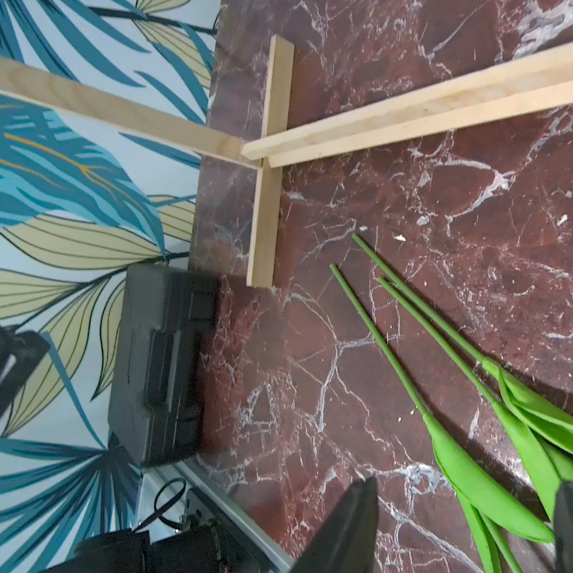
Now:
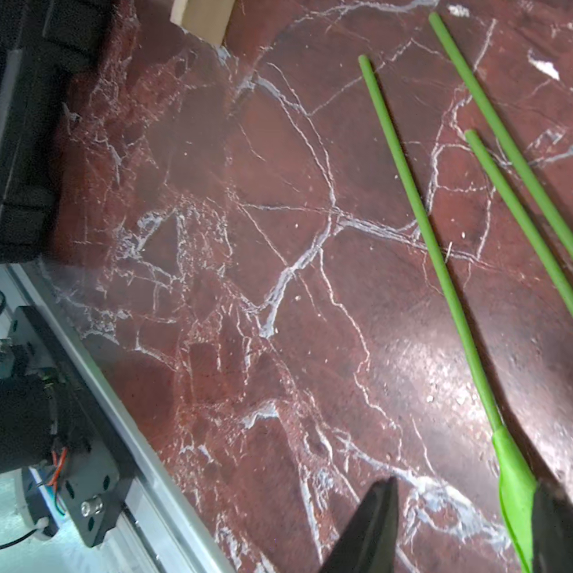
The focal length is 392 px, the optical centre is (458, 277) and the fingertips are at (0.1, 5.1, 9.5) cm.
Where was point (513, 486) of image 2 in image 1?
[436, 439]
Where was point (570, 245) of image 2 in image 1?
[428, 309]
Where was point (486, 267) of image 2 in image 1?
[403, 337]
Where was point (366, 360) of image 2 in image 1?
[368, 415]
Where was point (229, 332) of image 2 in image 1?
[303, 439]
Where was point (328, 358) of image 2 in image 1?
[351, 425]
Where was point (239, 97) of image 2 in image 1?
[285, 307]
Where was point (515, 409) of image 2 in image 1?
[434, 402]
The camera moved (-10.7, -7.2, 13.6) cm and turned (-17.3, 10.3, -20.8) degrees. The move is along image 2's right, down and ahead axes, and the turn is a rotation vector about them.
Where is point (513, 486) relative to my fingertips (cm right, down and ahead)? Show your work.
In image 1: (436, 439)
Lens distortion: small
With the camera's turn undone = (436, 439) rotated by (17.3, -10.3, 20.8) degrees = (335, 288)
Disparity in y = 288 - 486 = -198 px
Pixels from centre = 288 - 277 = 11 px
Depth = (focal length * move down - pixels from centre * move ahead) / disparity = (392 * (-7.2) - 11 * 13.6) / (-198) = (-2822.4 - 149.6) / (-198) = -2972 / (-198) = 15.0 cm
Right of the camera ≈ 2.1 cm
Down from the camera ≈ 7.5 cm
Offset = (right, down, depth) - fingertips = (2.1, 7.5, 15.0) - (0.1, 5.1, 9.5) = (2.0, 2.4, 5.5) cm
Would the fingertips close on that exact spot? no
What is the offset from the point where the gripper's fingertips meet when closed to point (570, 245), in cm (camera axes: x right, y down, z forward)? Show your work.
In image 1: (428, 309)
Lens distortion: small
With the camera's turn undone = (428, 309) rotated by (17.3, -10.3, 20.8) degrees = (367, 164)
Disparity in x = 367 - 570 = -203 px
Pixels from centre = 367 - 458 = -91 px
Depth = (focal length * move right - pixels from centre * move ahead) / disparity = (392 * (-10.7) - (-91) * 13.6) / (-203) = (-4194.4 - (-1237.6)) / (-203) = -2956.8 / (-203) = 14.6 cm
Right of the camera = (x - centre x) * depth / focal length = (570 - 458) * 14.6 / 392 = 4.2 cm
Down from the camera = (y - centre y) * depth / focal length = (245 - 277) * 14.6 / 392 = -1.2 cm
Offset = (right, down, depth) - fingertips = (4.2, -1.2, 14.6) - (0.1, 5.1, 9.5) = (4.1, -6.3, 5.1) cm
Would the fingertips close on that exact spot? no
